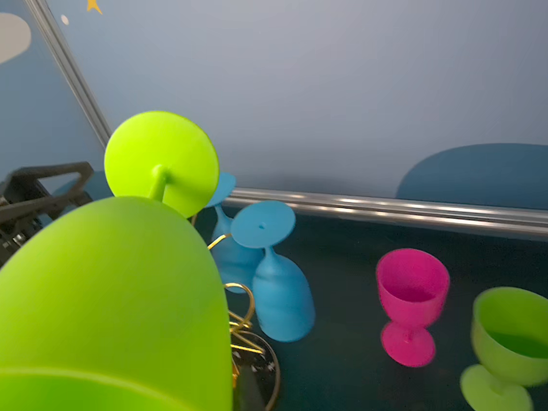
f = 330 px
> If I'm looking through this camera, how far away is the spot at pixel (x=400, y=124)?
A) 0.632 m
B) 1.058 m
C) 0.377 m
A)
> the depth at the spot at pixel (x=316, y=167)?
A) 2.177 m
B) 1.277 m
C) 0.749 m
C)
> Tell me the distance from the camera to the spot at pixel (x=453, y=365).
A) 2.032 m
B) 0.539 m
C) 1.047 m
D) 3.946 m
B)
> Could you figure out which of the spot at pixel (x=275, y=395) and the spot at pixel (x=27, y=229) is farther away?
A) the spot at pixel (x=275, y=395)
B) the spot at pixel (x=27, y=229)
A)
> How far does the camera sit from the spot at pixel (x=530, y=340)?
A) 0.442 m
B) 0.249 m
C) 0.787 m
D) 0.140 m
A)
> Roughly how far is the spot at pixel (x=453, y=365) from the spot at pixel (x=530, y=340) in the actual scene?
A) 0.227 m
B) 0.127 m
B)
